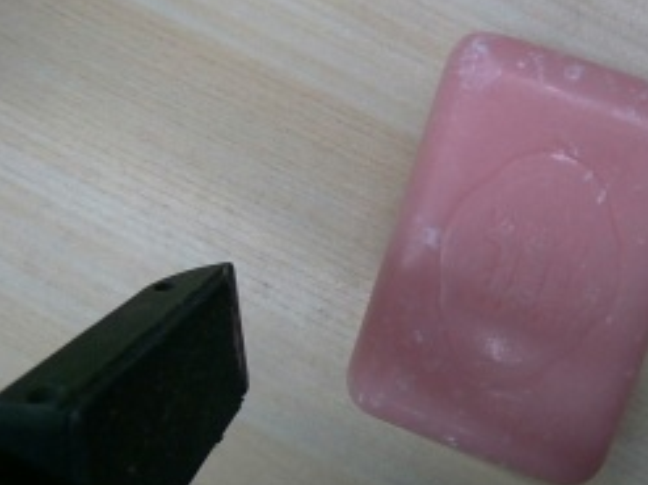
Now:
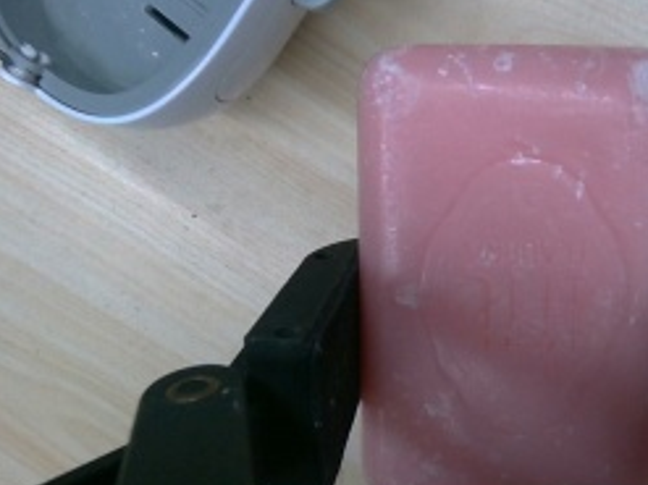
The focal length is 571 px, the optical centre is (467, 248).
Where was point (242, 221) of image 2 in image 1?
[18, 77]
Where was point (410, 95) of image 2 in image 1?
moved
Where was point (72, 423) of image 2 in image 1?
out of view
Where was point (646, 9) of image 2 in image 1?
out of view
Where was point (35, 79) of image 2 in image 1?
out of view
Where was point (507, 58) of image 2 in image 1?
moved
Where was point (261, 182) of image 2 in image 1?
[34, 19]
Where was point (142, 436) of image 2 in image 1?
on the gripper
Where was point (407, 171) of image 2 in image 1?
moved
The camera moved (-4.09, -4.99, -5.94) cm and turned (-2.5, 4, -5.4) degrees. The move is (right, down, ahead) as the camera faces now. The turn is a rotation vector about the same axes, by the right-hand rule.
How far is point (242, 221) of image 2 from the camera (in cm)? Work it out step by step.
Match in image 1: (18, 77)
Lens distortion: small
Without the rotation = (18, 77) rotated by (2.5, -4, 5.4) degrees = (-37, -9)
Parallax in x = -37 − 242 = -279 px
Pixels from centre = -37 − 467 = -504 px
Depth = (focal length × move right − pixels from centre × move ahead) ÷ parallax = (571 × (-4.09) − (-504) × (-5.94)) ÷ (-279) = (-2335.39 − 2993.76) ÷ (-279) = -5329.15 ÷ (-279) = 19.1 cm
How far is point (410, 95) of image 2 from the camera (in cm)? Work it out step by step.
Match in image 1: it moved, so can't triangulate
Depth ≈ 8.0 cm
